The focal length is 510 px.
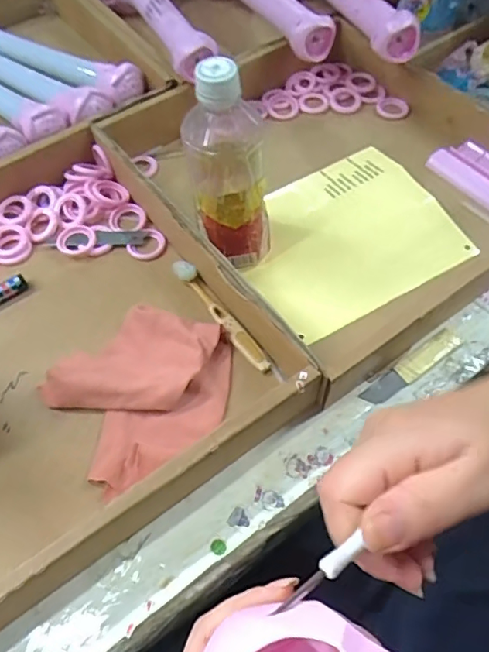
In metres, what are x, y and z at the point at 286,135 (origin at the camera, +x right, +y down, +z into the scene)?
(0.048, -0.214, 0.580)

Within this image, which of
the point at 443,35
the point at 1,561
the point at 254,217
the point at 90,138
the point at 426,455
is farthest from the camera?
the point at 443,35

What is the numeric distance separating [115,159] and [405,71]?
0.339m

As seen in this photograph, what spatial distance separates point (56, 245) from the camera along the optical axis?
1.657 feet

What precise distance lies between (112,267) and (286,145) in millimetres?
243

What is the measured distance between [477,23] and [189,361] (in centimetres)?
59.2

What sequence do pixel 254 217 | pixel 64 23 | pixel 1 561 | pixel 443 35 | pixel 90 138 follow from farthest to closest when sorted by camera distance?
1. pixel 64 23
2. pixel 443 35
3. pixel 90 138
4. pixel 254 217
5. pixel 1 561

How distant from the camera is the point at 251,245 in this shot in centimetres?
46.3

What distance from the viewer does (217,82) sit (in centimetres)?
34.4

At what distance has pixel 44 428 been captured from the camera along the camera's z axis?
16.29 inches

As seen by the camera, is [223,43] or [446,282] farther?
[223,43]

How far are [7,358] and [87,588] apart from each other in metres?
0.203

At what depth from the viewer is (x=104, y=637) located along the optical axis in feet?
1.109

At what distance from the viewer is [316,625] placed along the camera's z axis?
0.178 m

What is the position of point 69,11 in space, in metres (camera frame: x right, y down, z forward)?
(-0.235, -0.422, 0.690)

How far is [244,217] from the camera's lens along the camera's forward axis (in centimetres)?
43.1

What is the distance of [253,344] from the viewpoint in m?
0.440

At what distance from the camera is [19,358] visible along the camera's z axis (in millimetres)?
447

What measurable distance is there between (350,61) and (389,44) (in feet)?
0.438

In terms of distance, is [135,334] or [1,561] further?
[135,334]

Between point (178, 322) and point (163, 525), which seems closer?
point (163, 525)

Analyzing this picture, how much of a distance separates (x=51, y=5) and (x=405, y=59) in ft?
1.646

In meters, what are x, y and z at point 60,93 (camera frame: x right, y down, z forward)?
(-0.209, -0.265, 0.586)
